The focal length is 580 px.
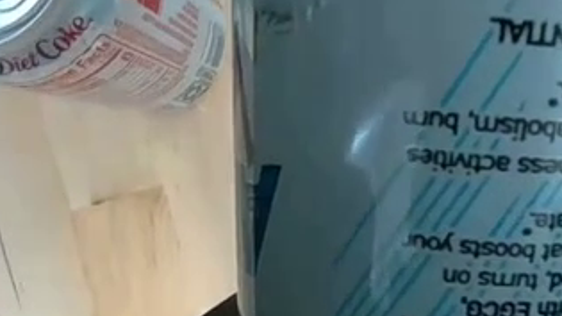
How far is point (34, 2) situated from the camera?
0.504ft

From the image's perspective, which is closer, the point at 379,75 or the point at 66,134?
the point at 379,75

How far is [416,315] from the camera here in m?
0.055

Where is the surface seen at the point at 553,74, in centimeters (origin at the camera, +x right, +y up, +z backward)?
(2.4, 0.8, -4.9)

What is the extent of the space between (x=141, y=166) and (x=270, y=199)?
0.218 m

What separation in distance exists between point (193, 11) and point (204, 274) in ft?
0.377

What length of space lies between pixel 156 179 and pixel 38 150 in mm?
54

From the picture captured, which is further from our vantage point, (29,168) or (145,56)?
(29,168)

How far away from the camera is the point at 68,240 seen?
277 mm

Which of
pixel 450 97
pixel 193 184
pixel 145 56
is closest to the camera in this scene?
pixel 450 97

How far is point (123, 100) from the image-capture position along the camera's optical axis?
0.212 m

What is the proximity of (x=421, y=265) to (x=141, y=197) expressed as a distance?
0.757 feet

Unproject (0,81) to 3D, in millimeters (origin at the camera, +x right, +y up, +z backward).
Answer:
(-72, 20, -169)

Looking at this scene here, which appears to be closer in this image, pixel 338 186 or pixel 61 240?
pixel 338 186

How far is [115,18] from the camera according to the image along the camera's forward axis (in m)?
0.168

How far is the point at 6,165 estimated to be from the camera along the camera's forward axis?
283 millimetres

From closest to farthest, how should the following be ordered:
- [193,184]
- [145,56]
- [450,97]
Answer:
[450,97]
[145,56]
[193,184]

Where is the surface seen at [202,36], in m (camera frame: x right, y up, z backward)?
(-0.028, 0.045, -0.229)

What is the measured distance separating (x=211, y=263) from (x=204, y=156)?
4.8 centimetres

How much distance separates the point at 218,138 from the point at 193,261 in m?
0.056

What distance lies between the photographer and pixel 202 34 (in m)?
0.228

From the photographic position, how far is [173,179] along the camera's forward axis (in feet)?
0.886

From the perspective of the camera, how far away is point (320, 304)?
0.195 ft
